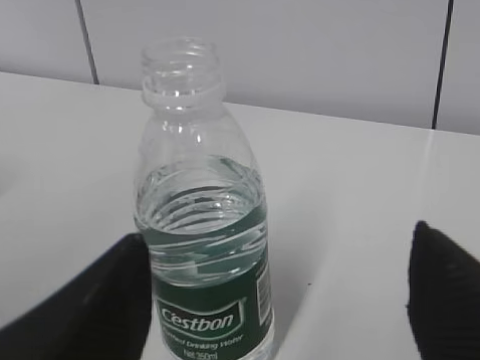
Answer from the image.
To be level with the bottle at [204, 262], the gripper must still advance 2.9 inches.
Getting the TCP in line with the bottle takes 1.2 inches left and 2.2 inches down.
